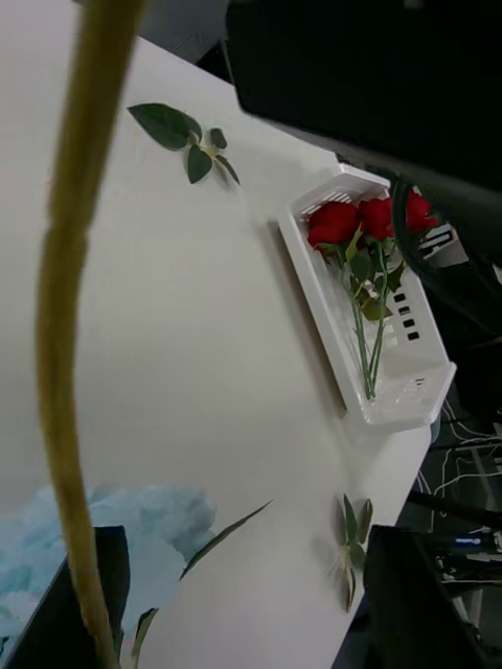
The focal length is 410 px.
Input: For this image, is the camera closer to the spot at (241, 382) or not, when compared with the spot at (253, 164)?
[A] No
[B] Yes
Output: B
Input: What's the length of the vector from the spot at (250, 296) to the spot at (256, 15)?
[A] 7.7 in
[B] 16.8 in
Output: B
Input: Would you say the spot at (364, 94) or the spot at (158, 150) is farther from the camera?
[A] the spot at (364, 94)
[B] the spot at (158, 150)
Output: B
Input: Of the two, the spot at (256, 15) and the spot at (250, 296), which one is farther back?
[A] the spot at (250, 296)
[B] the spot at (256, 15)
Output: A
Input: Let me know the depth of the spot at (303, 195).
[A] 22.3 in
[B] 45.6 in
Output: A
